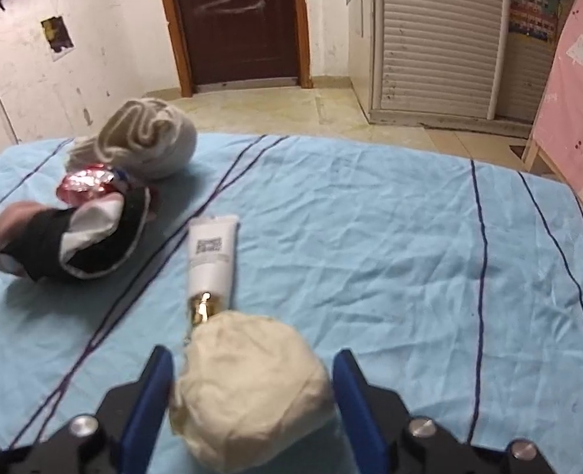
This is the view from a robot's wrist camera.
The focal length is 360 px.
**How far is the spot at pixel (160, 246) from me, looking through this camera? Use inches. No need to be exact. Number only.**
8

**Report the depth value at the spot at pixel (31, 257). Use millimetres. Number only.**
153

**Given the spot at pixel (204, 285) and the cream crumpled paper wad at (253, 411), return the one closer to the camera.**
cream crumpled paper wad at (253, 411)

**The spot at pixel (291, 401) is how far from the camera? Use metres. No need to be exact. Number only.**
0.10

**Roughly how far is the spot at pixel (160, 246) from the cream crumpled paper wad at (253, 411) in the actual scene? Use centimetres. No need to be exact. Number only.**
13

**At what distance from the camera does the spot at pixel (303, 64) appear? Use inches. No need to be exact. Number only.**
90

